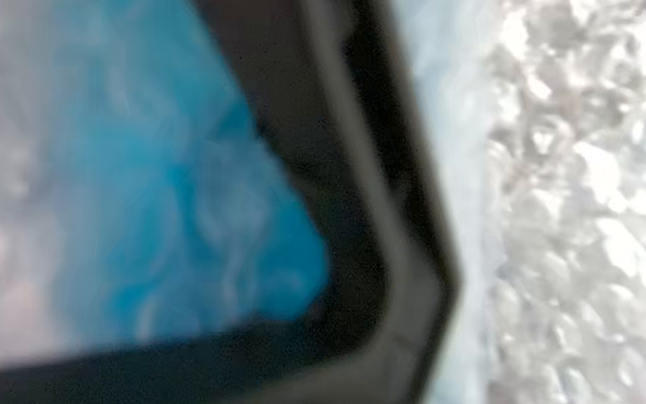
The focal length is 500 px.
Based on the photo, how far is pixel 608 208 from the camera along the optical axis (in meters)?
0.094

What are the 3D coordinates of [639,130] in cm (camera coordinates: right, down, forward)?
(5.0, -1.2, 8.9)

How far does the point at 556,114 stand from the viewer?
9.1cm

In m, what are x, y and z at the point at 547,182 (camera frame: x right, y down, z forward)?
(0.039, -0.004, 0.096)

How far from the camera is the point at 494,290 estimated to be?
106 millimetres

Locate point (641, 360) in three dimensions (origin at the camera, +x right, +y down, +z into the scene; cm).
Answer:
(5.5, 2.5, 10.2)

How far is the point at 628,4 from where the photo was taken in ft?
0.271

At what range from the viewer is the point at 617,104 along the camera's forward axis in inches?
3.46

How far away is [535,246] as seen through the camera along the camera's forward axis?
10.0 centimetres

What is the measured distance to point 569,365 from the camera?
4.21 inches

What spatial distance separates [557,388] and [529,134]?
0.155 feet

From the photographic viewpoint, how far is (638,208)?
93 mm

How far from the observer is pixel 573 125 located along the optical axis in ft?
0.299

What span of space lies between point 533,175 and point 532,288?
2.1 cm
